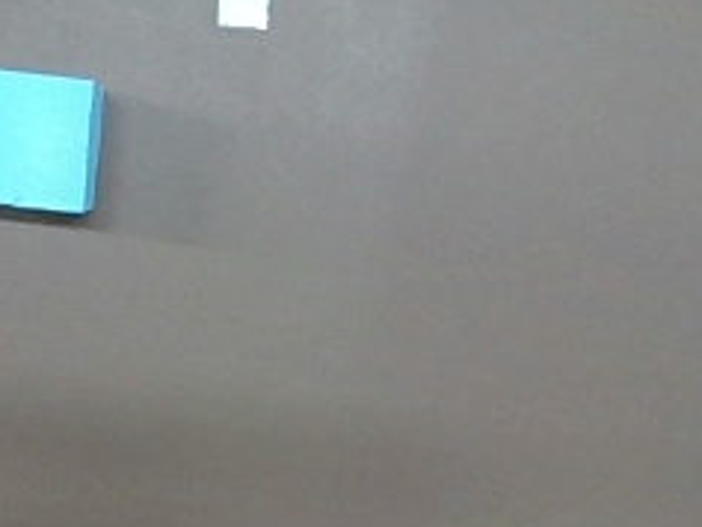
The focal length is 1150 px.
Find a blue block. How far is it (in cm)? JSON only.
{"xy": [25, 143], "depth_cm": 54.0}
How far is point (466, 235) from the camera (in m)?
0.589
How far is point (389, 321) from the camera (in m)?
0.595
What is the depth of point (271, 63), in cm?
57.4
